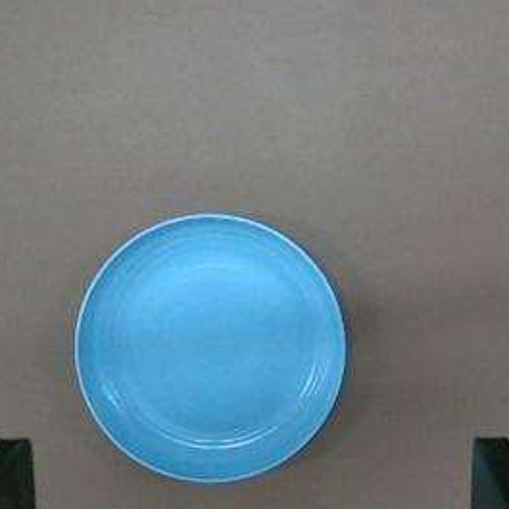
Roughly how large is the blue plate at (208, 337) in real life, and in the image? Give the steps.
Physical size ≈ 19.9 cm
Edges: (75, 348), (344, 348)
Size in the image = 344 − 75 = 269 px
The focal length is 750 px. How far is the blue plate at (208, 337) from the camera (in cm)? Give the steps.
Distance from the camera = focal length × physical size / size in the image = 750 × 19.9 / 269 = 55.5 cm
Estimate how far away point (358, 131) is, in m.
0.568
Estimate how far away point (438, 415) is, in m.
0.571
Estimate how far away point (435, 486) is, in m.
0.571
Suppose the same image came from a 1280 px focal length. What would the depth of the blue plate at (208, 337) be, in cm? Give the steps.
Distance from the camera = focal length × physical size / size in the image = 1280 × 19.9 / 269 = 94.7 cm
